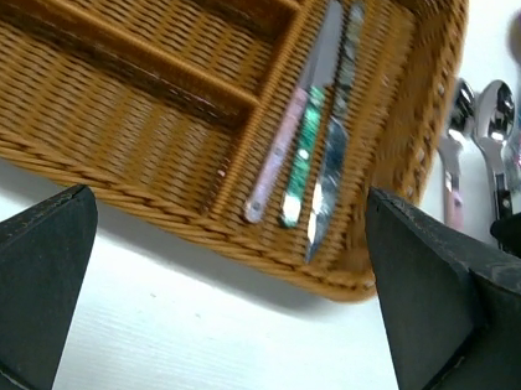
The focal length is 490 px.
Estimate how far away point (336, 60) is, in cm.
40.9
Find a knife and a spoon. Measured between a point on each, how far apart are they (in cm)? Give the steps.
Knife: at (328, 181), depth ≈ 38.1 cm
Spoon: at (494, 125), depth ≈ 43.5 cm
Offset across the image ≈ 16.6 cm
Depth offset = 43.5 - 38.1 = 5.4 cm
Distance = √(offset across the image² + depth offset²) = √(16.6² + 5.4²) = 17.5 cm
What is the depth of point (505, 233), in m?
0.400
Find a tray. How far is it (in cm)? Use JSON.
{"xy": [144, 69], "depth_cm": 35.0}
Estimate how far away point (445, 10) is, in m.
0.407
